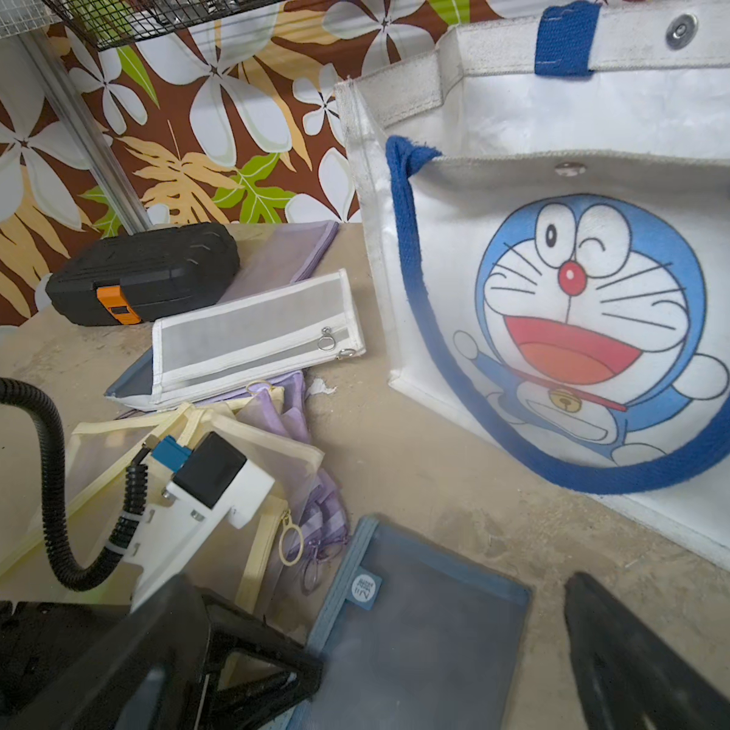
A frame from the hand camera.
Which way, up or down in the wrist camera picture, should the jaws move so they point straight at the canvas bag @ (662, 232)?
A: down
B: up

B

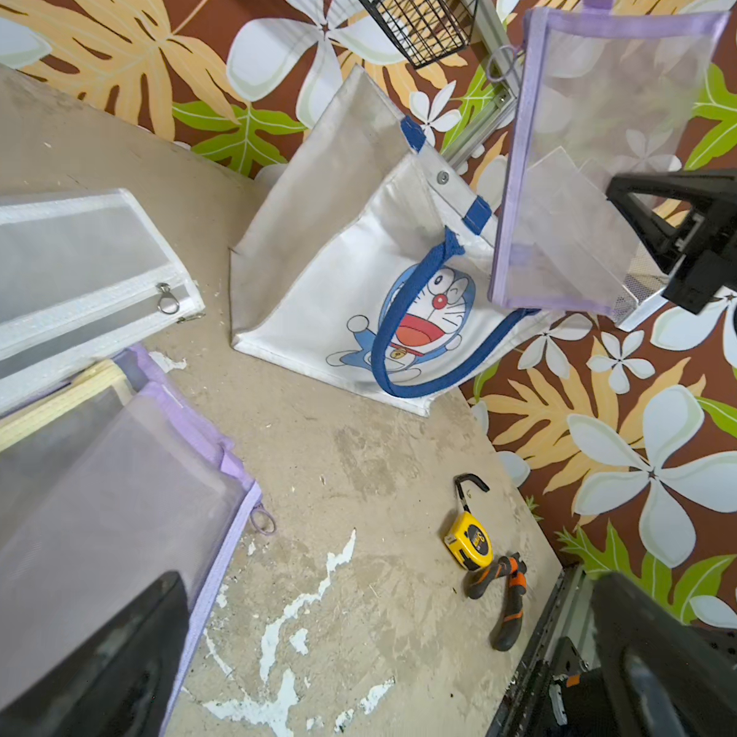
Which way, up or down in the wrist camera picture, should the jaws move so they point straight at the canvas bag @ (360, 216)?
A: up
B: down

A

